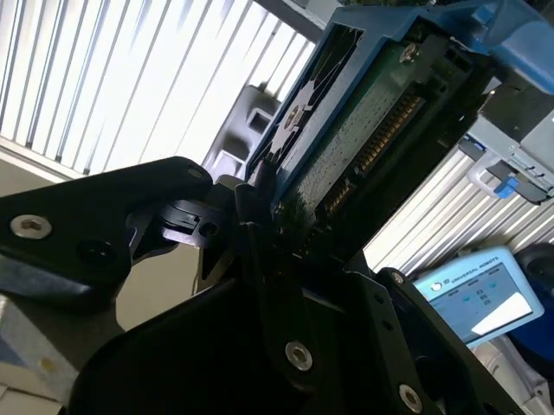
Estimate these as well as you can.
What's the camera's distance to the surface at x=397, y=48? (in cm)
Its depth is about 9.7 centimetres.

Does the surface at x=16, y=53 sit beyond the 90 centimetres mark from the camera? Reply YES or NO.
NO

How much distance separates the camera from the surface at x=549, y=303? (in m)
0.574 metres, roughly.

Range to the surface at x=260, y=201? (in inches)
The depth is 4.8 inches.

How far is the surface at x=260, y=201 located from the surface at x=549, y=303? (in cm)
Roughly 67.2 centimetres in a straight line.

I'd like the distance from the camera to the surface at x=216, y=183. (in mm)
Around 124 millimetres.

